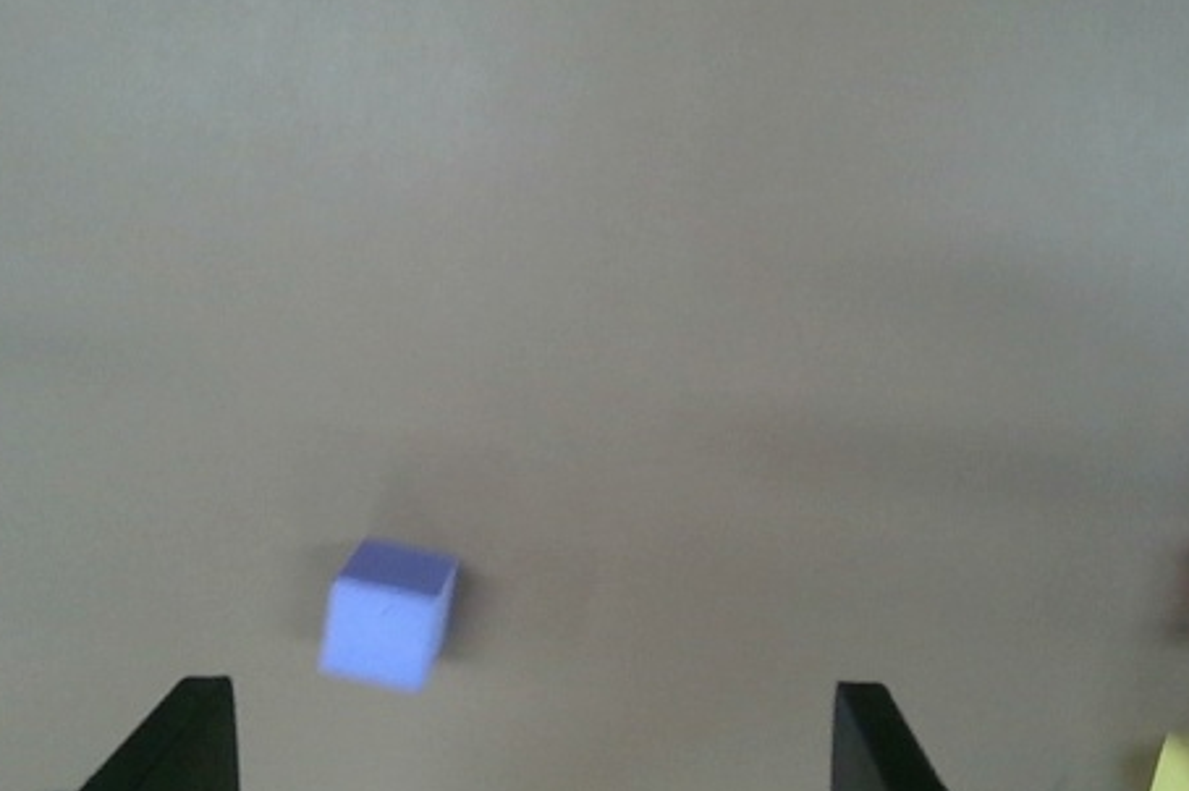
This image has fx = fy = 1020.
What width must the gripper clear to close on the light blue block near (388, 601)?
6.9cm.

At what distance from the camera does the light blue block near (388, 601) appear?
57.9cm.

